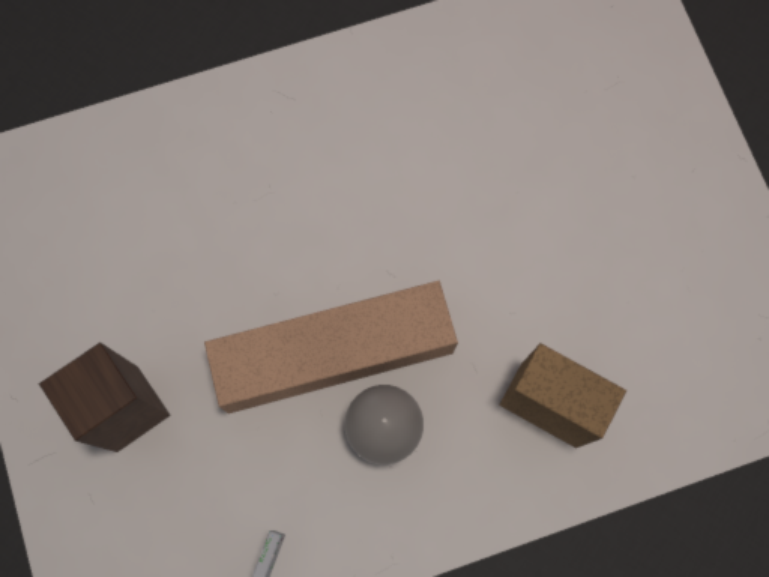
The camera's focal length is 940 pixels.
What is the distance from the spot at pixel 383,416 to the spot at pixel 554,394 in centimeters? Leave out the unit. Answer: 11.7
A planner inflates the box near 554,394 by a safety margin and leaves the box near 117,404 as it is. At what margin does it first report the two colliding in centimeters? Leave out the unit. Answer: 24.5
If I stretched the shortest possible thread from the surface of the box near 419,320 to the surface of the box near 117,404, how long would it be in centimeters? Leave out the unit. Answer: 4.2
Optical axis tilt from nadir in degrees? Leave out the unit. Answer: 14
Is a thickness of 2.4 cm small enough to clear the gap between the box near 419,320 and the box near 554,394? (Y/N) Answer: Y
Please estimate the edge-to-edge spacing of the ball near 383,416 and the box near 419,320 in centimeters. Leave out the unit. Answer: 1.2
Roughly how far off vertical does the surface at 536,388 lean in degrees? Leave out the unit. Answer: 89
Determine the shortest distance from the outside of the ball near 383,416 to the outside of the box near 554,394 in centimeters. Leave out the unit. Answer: 6.0
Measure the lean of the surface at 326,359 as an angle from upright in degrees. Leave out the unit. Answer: 90
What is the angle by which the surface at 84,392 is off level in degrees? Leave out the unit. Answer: 0
